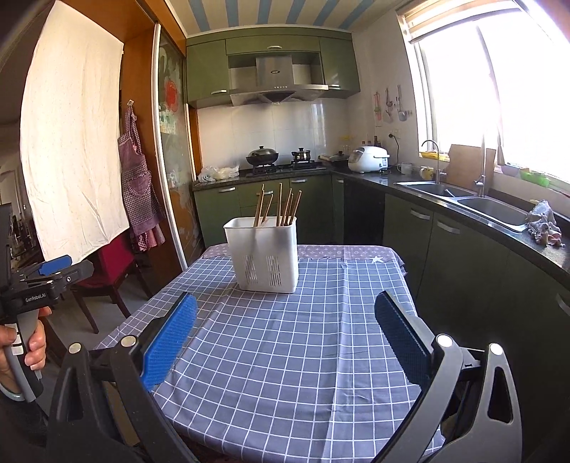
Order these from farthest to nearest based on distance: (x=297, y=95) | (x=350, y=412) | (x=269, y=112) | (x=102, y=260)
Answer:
(x=269, y=112) > (x=297, y=95) > (x=102, y=260) > (x=350, y=412)

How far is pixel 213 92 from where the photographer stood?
1.674m

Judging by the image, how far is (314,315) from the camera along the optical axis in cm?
39.9

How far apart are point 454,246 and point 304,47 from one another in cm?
219.6

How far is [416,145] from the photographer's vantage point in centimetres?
141.1

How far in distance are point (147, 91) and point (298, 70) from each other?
5.722 feet

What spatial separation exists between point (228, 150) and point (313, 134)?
980 millimetres

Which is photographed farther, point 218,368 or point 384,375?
point 218,368

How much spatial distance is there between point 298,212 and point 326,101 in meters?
1.406

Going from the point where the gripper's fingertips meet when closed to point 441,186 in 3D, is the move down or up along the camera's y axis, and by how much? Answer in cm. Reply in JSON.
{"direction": "up", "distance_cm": 33.3}

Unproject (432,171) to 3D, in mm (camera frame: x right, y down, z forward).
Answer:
(1017, -430, 1199)

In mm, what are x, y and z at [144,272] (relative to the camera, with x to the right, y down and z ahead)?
(-1290, 346, 1720)

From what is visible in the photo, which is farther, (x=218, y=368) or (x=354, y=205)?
(x=354, y=205)

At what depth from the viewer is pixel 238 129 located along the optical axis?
2.191m

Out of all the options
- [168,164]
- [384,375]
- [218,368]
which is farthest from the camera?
[168,164]

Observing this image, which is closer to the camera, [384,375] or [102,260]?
[384,375]

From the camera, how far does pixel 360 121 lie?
6.804 ft

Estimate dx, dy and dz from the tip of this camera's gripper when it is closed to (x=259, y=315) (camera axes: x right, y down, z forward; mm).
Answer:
(-47, 122, 283)

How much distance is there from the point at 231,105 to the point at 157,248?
5.518 feet

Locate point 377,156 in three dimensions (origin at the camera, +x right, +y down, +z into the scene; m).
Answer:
(0.736, -0.614, 1.531)

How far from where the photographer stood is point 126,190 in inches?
45.37

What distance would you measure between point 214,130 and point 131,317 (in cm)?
224.7

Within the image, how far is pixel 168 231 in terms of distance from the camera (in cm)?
138.6

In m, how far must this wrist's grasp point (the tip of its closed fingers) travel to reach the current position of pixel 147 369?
0.089

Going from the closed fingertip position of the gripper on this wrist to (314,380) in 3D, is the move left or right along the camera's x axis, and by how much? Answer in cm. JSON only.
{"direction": "right", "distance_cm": 4.3}

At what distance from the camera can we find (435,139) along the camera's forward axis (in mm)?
1300

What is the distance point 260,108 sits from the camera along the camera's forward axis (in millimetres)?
2143
